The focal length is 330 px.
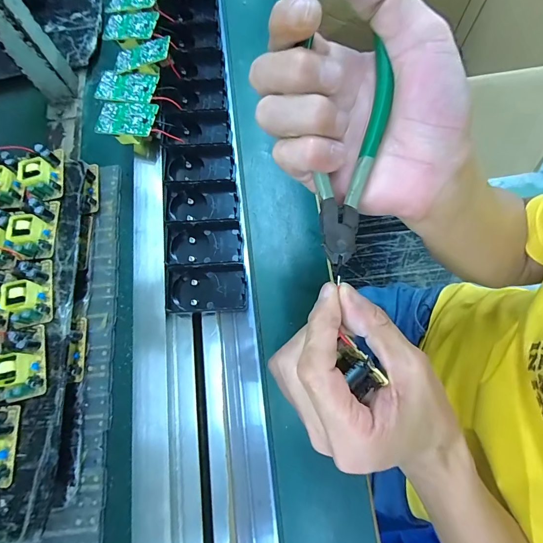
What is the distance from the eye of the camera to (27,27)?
14.29 inches

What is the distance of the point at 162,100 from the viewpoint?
1.135ft

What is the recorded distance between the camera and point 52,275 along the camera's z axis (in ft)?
1.087

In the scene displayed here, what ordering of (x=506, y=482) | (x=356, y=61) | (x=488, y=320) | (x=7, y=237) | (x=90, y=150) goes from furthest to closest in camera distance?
(x=90, y=150) → (x=488, y=320) → (x=7, y=237) → (x=506, y=482) → (x=356, y=61)

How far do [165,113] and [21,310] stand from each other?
238mm

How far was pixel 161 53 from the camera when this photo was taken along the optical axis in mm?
334

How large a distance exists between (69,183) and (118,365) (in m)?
0.205

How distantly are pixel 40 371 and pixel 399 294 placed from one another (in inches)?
18.13

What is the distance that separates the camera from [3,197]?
34.4 centimetres

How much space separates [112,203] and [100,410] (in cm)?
22.9

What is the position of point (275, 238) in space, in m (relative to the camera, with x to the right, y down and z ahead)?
(0.006, -0.039, 0.386)

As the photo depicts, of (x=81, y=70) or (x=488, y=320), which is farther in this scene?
(x=81, y=70)

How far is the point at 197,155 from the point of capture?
34.1 cm

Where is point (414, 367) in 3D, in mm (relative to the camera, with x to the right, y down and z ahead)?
(81, 54, 185)

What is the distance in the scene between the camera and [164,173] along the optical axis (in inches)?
13.03

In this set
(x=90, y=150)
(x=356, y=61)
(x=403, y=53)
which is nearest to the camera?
(x=403, y=53)

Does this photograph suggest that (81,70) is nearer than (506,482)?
No

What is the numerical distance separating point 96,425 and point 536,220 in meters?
0.454

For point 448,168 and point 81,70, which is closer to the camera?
point 448,168

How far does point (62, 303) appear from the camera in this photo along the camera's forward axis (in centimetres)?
32.4

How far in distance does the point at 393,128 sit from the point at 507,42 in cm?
97.2

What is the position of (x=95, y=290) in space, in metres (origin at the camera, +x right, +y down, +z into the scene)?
(-0.192, 0.020, 0.361)

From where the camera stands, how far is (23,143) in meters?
0.507
